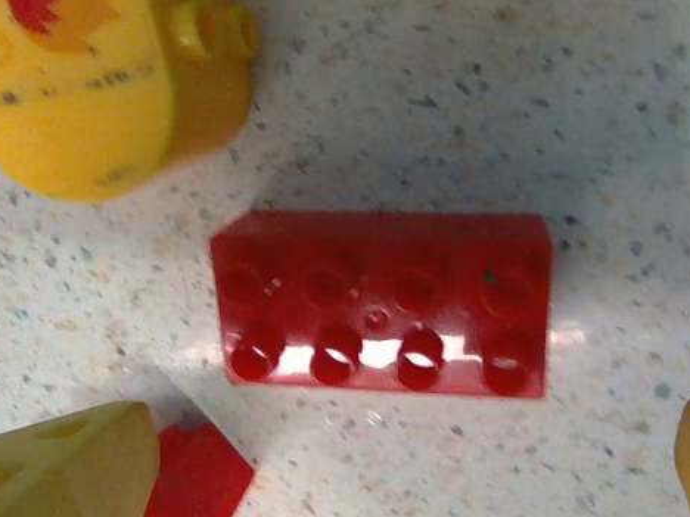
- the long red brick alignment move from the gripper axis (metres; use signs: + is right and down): (-0.006, -0.012)
